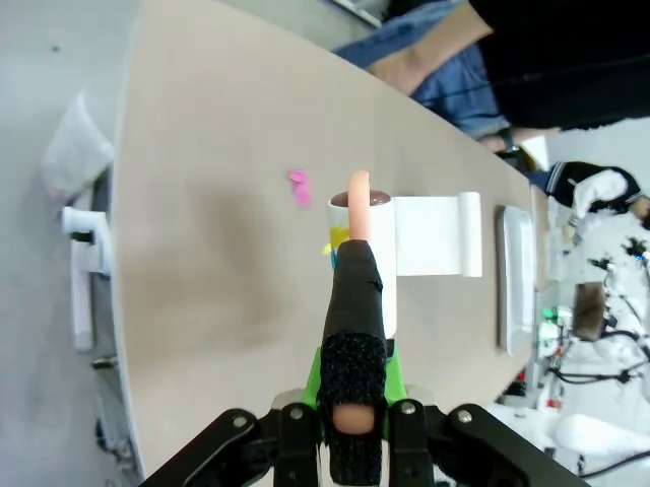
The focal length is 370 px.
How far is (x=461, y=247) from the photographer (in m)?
0.450

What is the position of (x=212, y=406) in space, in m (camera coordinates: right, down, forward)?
(-0.093, 0.129, 0.276)

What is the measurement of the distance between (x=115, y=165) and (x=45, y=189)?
875mm

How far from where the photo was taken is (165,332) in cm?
25.1

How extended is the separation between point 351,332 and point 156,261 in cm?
19.0

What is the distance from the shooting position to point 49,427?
2.508ft

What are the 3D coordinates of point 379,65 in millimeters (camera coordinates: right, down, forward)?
(95, -330, 602)

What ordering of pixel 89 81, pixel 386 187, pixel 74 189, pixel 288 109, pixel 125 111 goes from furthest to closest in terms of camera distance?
pixel 89 81 > pixel 74 189 > pixel 386 187 > pixel 288 109 > pixel 125 111

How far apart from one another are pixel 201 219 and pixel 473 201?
33.2cm

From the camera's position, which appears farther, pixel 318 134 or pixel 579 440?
pixel 579 440

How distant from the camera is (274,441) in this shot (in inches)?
3.60

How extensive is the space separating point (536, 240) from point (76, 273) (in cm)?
222.0

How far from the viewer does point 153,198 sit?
0.815ft

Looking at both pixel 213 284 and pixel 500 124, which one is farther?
pixel 500 124

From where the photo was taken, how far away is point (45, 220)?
82.0cm

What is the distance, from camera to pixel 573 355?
2.365 metres

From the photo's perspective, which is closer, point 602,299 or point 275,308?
point 275,308

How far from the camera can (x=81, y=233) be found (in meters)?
0.894

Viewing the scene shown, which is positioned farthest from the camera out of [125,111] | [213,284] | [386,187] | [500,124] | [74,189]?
[74,189]

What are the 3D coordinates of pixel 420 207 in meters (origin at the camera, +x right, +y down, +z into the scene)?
(0.122, -0.054, 0.464)

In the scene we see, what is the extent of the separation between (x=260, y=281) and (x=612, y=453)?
3.475ft

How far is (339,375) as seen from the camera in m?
0.106

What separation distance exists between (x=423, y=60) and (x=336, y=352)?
23.83 inches
